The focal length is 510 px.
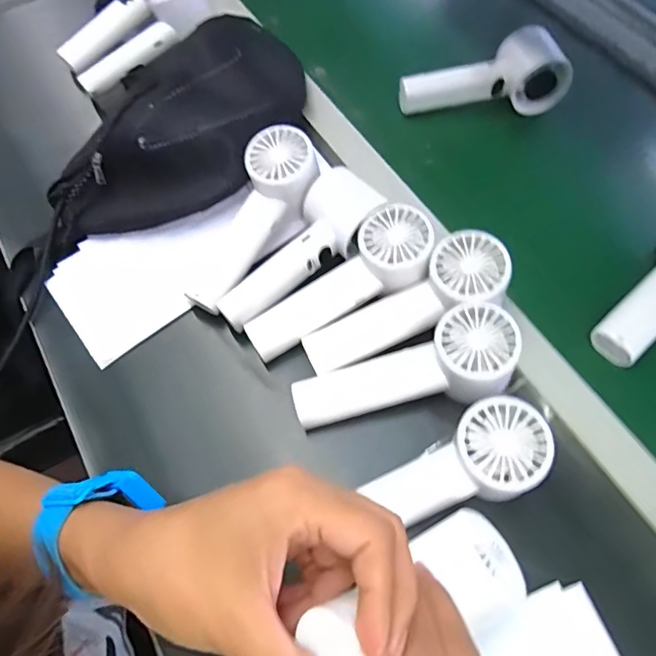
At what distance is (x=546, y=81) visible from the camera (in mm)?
477

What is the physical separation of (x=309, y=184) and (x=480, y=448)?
23.4 cm

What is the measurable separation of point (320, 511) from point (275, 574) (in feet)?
0.091

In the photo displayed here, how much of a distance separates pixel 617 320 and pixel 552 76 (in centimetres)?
24.8

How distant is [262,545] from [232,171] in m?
0.337

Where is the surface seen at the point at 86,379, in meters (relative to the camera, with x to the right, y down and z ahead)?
(-0.187, 0.040, 0.394)

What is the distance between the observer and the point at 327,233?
0.393 meters

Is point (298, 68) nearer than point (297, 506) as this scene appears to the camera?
No

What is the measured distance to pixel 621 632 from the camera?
32.4 cm

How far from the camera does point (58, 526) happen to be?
22.3cm

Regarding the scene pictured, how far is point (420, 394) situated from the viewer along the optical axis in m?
0.350

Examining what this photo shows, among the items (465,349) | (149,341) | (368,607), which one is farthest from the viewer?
(149,341)

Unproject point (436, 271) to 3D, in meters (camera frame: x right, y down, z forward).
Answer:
(0.075, -0.040, 0.354)

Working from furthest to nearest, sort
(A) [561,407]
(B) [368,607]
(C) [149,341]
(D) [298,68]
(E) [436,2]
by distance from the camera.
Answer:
(E) [436,2] → (D) [298,68] → (C) [149,341] → (A) [561,407] → (B) [368,607]

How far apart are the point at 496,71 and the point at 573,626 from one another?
17.71 inches

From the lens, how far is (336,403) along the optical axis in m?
0.353

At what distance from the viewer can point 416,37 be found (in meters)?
0.782

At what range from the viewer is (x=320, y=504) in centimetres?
18.4

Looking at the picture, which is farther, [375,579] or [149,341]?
[149,341]

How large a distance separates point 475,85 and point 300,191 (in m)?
0.214

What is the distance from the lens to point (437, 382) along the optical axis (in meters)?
0.344

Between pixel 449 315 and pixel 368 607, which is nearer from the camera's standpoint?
pixel 368 607

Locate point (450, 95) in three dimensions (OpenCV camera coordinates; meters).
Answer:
(0.117, -0.222, 0.486)
